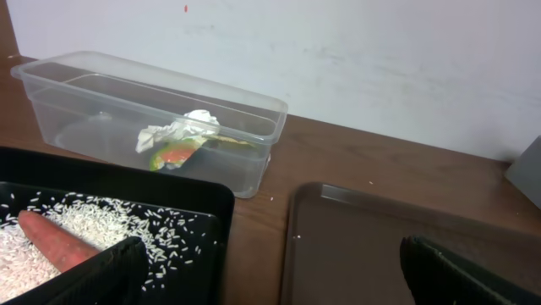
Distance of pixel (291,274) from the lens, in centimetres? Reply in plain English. Pixel (291,274) sits 27.6cm from the camera.
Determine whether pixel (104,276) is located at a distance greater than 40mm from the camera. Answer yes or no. Yes.
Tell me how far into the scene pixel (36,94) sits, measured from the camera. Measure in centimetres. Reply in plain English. Seen from the camera, pixel (36,94) lies at a depth of 31.6cm.
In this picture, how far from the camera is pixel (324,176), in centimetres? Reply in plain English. From the lens, pixel (324,176) is about 44.0cm away.
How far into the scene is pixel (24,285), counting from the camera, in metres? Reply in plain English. Looking through the camera, pixel (24,285) is about 0.213m away.
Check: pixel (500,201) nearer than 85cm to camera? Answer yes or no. Yes.
